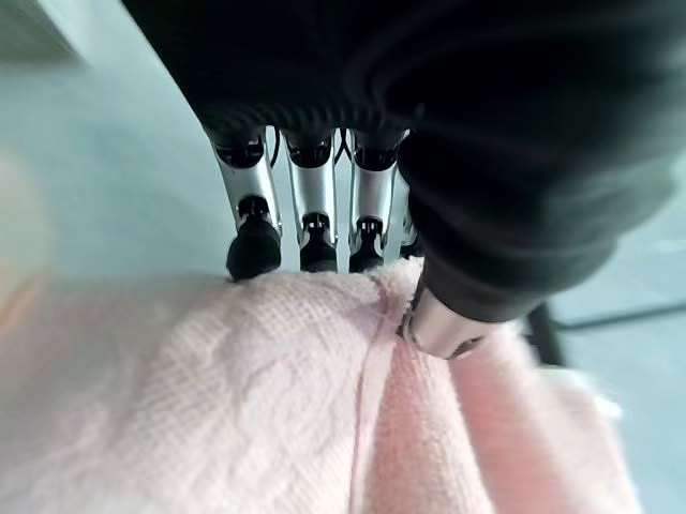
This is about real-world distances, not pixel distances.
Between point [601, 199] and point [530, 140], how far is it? about 3.5 cm
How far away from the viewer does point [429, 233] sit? about 6.6 cm
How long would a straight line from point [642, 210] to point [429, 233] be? about 5.8 cm
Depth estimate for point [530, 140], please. about 5.1 cm
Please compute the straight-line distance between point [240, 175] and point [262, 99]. about 9.9 cm
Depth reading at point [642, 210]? about 8.2 cm
